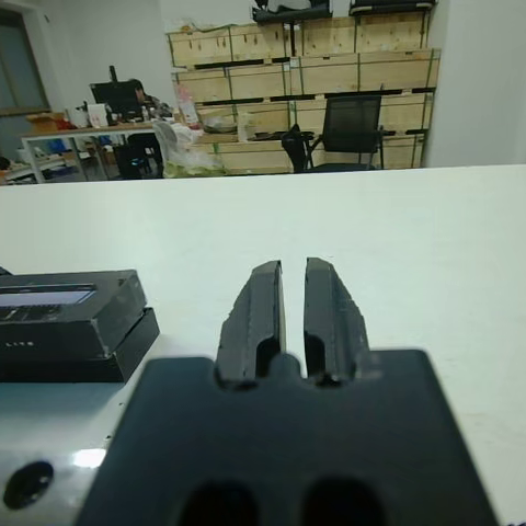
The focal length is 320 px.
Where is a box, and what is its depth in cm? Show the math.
Pixel: (58, 359)
Edge pixels: (45, 274), (45, 381)
Size in the image = 381 - 274 = 107 px
Actual size: about 6.3 cm
Depth = focal length * actual size / size in the image = 320 * 6.3 / 107 = 18.8 cm
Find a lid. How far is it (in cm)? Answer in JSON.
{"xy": [35, 308], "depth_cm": 17.1}
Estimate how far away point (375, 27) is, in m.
2.523
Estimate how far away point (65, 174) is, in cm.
500.0
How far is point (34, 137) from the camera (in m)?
3.243
